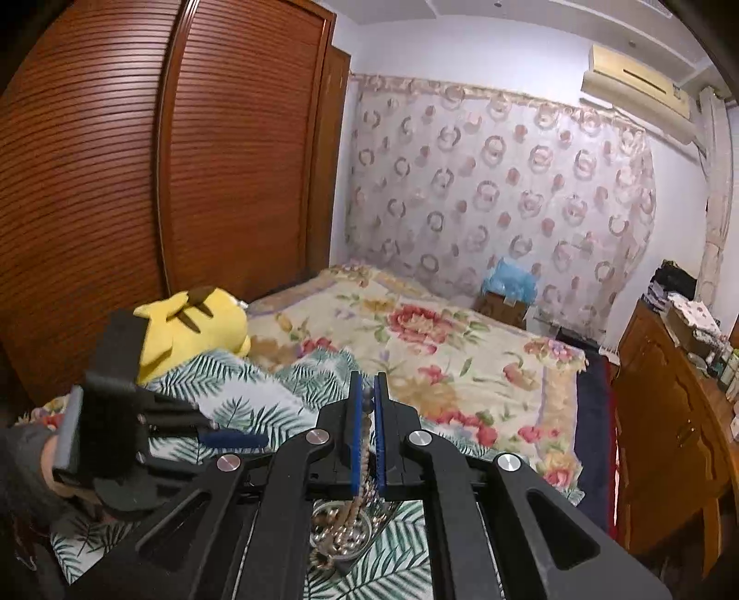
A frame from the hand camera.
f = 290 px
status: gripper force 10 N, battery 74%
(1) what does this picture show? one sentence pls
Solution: A gripper's view of a bedroom with a floral-covered bed, a wooden wardrobe and a curtained back wall.
(2) I need to know which is nearer the camera, the surface at x=503, y=143 or the surface at x=408, y=240.
Solution: Looking at the surface at x=503, y=143 and the surface at x=408, y=240, the camera sits closer to the surface at x=503, y=143.
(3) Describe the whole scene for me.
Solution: A bedroom with a bed covered in a floral blanket and leaf-print fabric, with a yellow plush toy on the left. A large reddish-brown wooden wardrobe stands on the left, and a patterned curtain hangs on the back wall with an air conditioner to its upper right. Dark gripper jaws with blue inner faces are in the foreground, and another dark device is held at the left edge.
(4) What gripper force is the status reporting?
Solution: The gripper force is 10 N.
(5) Is the point at x=348, y=540 more distant from the camera than 0.1 m?
Solution: Yep
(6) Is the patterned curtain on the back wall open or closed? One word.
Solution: Closed
(7) Please estimate how far the point at x=348, y=540 lies from the surface at x=536, y=369.
Solution: The actual distance between the point at x=348, y=540 and the surface at x=536, y=369 is close to 1.02 m.
(8) The surface at x=335, y=228 or the surface at x=291, y=219, which one's closer?
Solution: Of the two, the surface at x=291, y=219 and the surface at x=335, y=228, the one nearest the camera is the surface at x=291, y=219.
